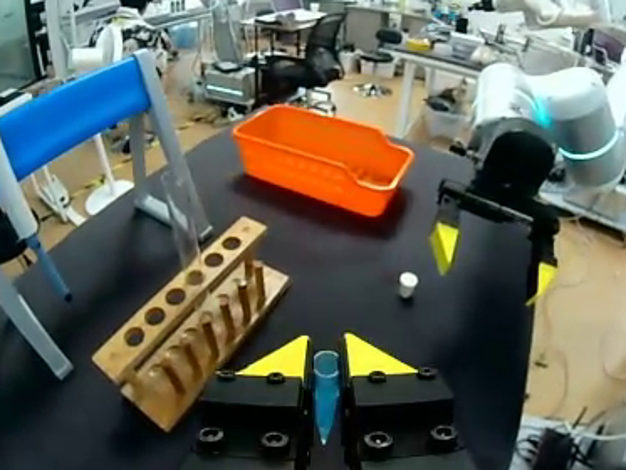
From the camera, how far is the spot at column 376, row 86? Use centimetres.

It's roughly 311.7 cm from the lens.

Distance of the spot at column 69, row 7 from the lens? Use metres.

Maybe 2.780 m.

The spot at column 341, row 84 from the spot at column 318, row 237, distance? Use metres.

Close to 3.007 m.

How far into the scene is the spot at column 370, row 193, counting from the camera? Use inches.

20.7 in from the camera.

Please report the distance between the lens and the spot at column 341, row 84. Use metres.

It's roughly 3.161 m from the lens.

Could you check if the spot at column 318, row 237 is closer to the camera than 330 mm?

nope

